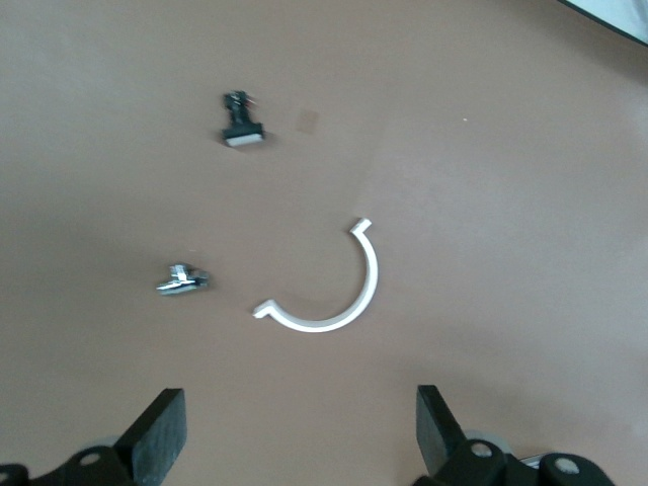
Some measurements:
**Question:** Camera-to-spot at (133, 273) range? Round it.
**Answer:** It's about 51 cm away.

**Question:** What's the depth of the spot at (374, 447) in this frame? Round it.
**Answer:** It's roughly 59 cm from the lens.

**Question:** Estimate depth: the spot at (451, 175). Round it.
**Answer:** Looks like 55 cm.

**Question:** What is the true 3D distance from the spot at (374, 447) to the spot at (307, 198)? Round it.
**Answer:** Estimated: 38 cm.

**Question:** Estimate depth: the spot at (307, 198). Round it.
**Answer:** I'd say 52 cm.

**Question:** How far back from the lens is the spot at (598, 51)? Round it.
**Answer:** Somewhere near 55 cm.

